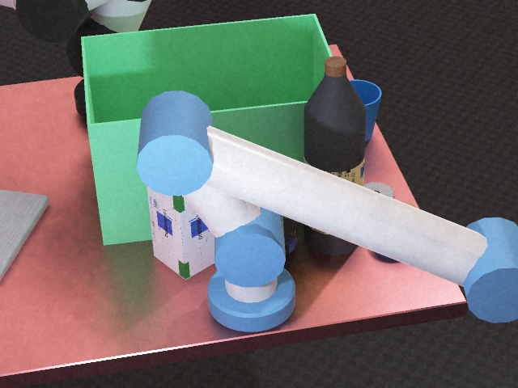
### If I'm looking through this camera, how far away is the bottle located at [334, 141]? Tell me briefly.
Around 166 cm.

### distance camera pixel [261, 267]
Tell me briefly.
Roughly 160 cm from the viewpoint.

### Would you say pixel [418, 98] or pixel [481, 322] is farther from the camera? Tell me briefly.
Pixel [418, 98] is deeper.

